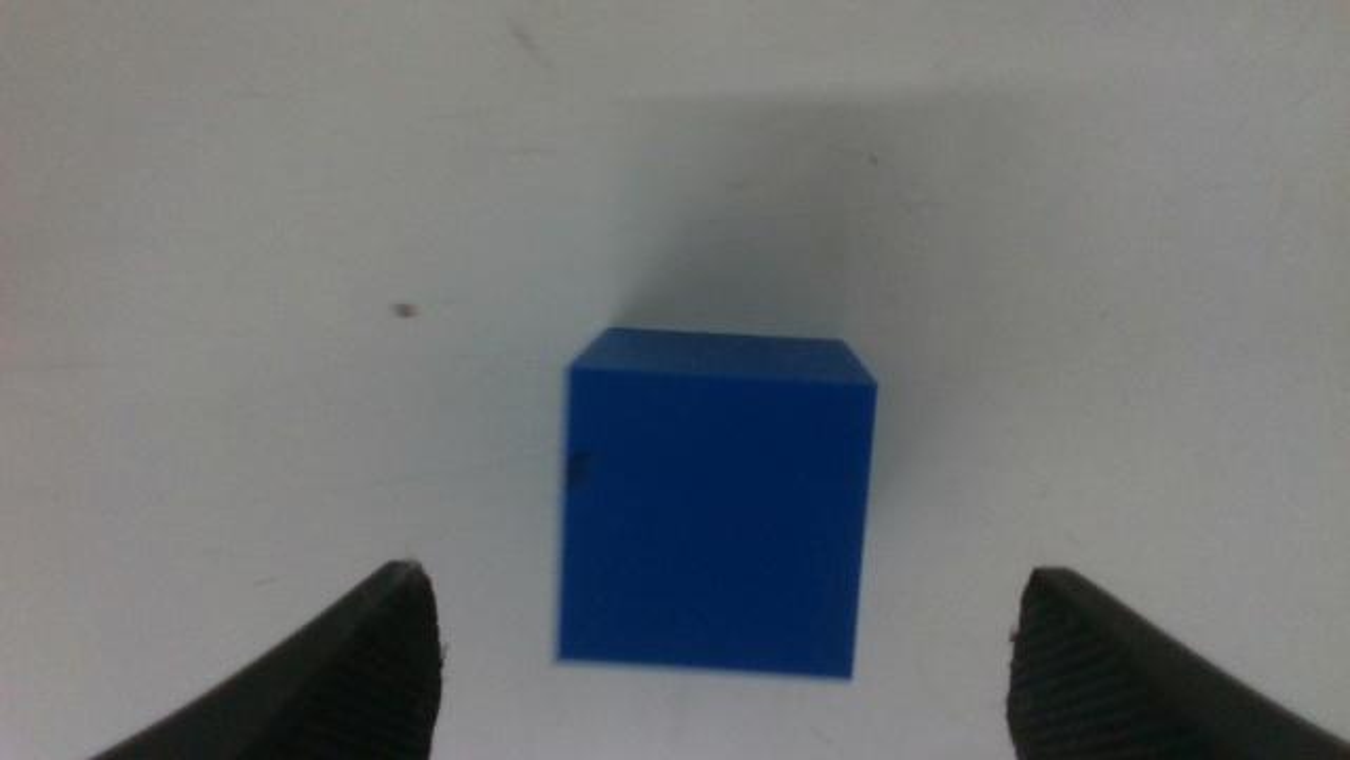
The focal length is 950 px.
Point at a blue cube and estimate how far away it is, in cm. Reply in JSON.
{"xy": [718, 497], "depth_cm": 15.2}
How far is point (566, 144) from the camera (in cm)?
19.1
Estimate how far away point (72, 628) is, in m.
0.214
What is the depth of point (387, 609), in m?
0.101
